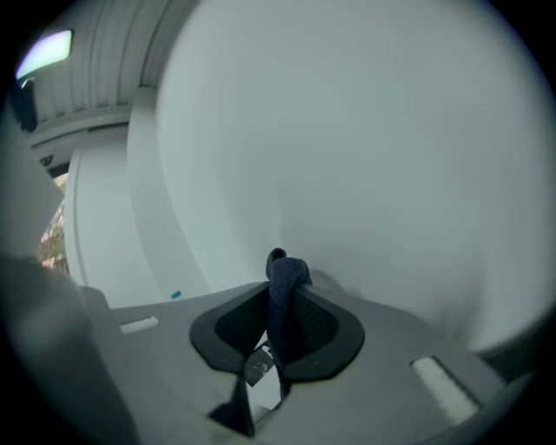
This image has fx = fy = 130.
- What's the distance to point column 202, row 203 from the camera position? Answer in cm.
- 27.8 centimetres
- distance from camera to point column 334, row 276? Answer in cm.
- 12.7 centimetres
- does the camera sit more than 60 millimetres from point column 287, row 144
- yep
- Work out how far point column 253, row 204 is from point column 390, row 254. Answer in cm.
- 15.9 centimetres
